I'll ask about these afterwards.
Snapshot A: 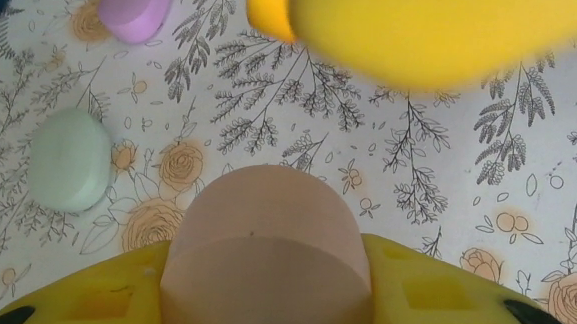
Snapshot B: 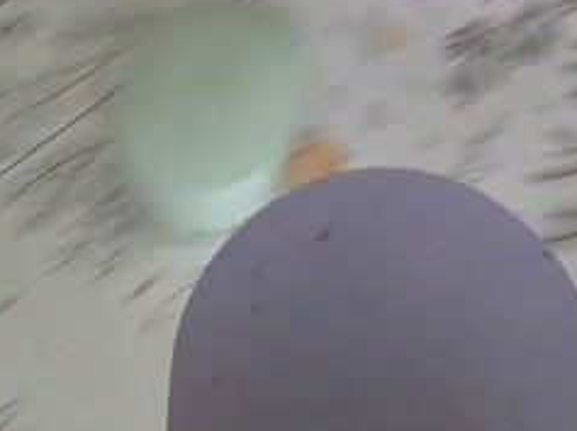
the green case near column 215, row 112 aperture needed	4.2 cm.
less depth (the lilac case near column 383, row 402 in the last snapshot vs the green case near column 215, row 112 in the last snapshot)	The lilac case.
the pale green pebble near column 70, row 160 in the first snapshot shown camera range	21.3 cm.
